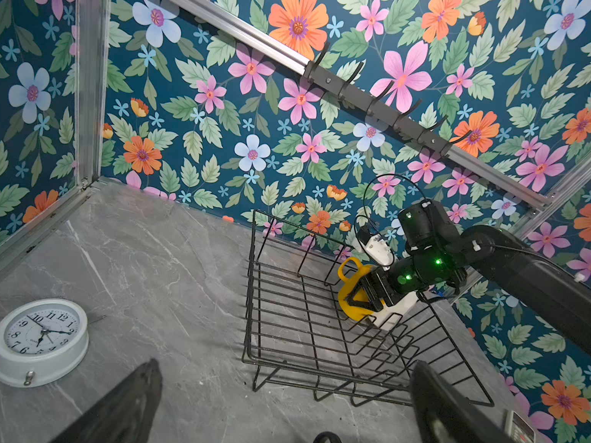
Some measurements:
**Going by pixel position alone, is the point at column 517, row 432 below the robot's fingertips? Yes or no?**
Yes.

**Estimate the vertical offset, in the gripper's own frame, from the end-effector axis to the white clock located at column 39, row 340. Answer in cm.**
Move the gripper 14.9 cm down.

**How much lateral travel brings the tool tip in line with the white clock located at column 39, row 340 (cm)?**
That's 28.0 cm to the left.

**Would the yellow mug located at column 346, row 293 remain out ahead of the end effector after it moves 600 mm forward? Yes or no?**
No.

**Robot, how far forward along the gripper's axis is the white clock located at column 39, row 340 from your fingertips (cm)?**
15.3 cm or so.

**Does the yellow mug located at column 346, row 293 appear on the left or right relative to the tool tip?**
Right!

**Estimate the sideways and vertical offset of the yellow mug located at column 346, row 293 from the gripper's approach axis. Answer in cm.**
Go 12.9 cm to the right and 25.1 cm down.

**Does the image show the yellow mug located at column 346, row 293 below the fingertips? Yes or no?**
No.

